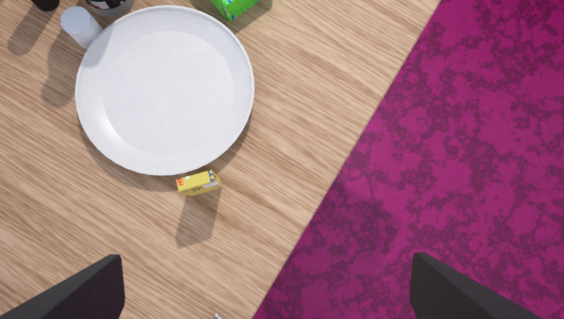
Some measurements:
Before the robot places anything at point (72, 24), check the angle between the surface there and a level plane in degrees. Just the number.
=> 0
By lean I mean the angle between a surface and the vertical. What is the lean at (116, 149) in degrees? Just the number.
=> 60
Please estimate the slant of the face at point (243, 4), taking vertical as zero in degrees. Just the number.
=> 0
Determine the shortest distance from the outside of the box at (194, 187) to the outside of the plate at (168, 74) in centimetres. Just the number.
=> 1.2
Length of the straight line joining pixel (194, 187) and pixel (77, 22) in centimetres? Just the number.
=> 21.4
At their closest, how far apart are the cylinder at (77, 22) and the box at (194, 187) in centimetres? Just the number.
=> 18.6
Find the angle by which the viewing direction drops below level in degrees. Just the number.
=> 81
